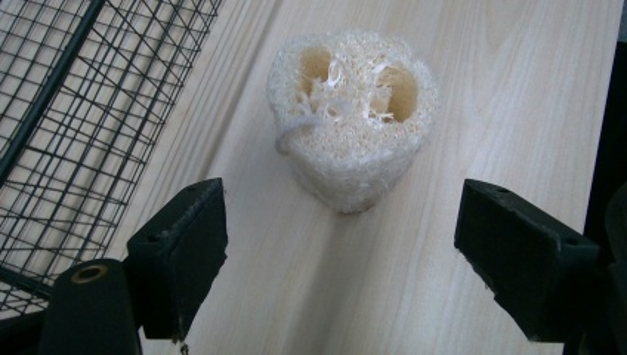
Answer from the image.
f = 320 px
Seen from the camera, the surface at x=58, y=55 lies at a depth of 0.21 m.
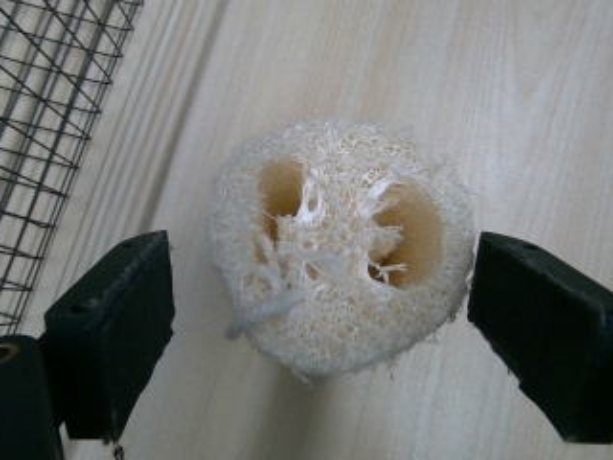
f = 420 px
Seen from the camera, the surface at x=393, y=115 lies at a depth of 0.18 m.
